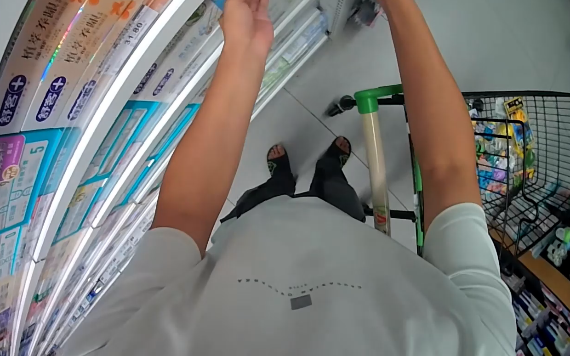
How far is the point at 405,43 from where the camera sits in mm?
293

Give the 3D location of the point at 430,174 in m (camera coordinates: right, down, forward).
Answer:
(0.178, -0.001, 0.312)

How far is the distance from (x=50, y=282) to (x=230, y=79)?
89.4 cm

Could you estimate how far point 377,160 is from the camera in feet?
1.295

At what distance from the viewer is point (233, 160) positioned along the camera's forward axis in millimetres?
339

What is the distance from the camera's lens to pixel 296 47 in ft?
3.119

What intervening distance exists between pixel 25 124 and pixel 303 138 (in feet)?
3.803

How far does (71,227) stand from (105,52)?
19.58 inches

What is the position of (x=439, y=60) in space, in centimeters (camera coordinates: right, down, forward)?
(19.0, -13.2, 27.9)

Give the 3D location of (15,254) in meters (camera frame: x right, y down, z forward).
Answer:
(-0.515, 0.171, 0.346)

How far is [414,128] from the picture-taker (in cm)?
32.4

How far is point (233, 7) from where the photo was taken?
0.975 ft

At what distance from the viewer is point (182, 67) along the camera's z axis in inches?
17.90

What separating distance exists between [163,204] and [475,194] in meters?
0.365

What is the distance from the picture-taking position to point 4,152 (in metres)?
0.203

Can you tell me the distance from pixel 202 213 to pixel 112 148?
0.294 m

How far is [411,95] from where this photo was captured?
1.034ft
